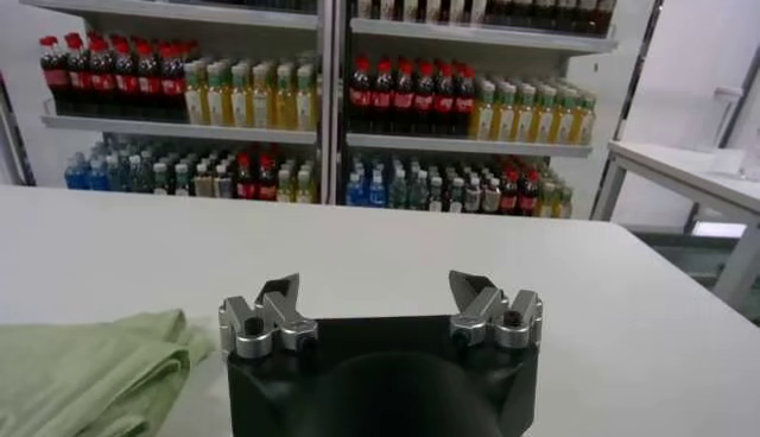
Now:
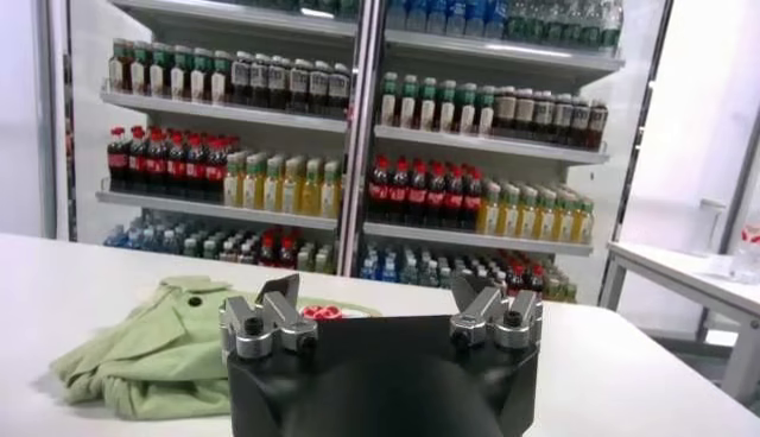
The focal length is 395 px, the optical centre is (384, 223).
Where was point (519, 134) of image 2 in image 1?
[517, 21]
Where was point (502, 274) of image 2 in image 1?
[496, 181]
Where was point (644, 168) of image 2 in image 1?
[655, 56]
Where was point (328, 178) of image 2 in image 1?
[302, 85]
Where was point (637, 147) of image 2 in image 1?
[650, 30]
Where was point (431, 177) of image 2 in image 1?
[418, 78]
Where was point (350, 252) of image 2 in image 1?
[335, 167]
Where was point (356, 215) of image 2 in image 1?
[338, 126]
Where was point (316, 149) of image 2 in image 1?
[286, 51]
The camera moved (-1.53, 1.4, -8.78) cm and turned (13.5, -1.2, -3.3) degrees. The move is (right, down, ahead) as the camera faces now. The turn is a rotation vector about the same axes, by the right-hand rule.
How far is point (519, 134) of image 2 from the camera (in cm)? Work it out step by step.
Match in image 1: (517, 21)
Lens distortion: small
Corrected for the turn = (517, 21) rotated by (-13.5, 1.2, 3.3) degrees = (523, 134)
Shift in x = 523 - 519 = 4 px, too small to triangulate
Estimated depth ≈ 148.5 cm
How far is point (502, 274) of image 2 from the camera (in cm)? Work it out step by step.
Match in image 1: (496, 181)
Lens distortion: small
Corrected for the turn = (496, 181) rotated by (-13.5, 1.2, 3.3) degrees = (505, 281)
Shift in y = 281 - 274 = 7 px, too small to triangulate
Estimated depth ≈ 151.0 cm
